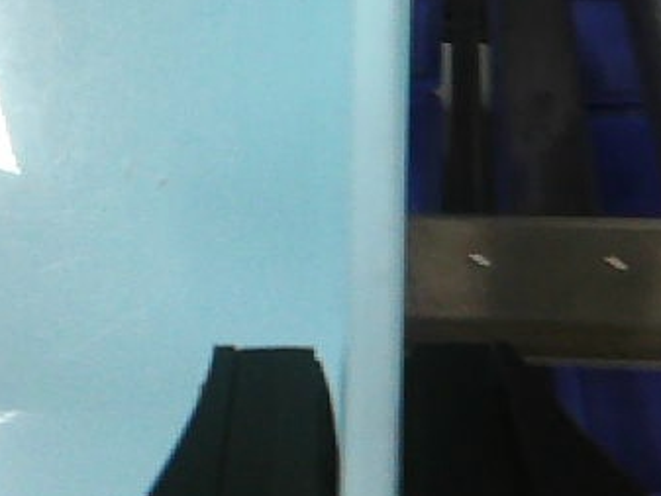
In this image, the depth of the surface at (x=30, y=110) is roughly 18.3 centimeters.
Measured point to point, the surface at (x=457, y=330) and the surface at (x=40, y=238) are 28.7 centimeters apart.
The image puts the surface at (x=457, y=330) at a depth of 45.0 centimeters.
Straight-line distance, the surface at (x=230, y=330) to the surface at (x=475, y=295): 25.3 centimeters.
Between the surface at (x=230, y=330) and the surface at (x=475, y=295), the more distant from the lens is the surface at (x=475, y=295).
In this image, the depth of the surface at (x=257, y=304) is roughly 19.7 centimeters.
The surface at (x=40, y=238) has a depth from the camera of 19.0 centimeters.
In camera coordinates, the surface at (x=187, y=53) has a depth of 18.1 centimeters.
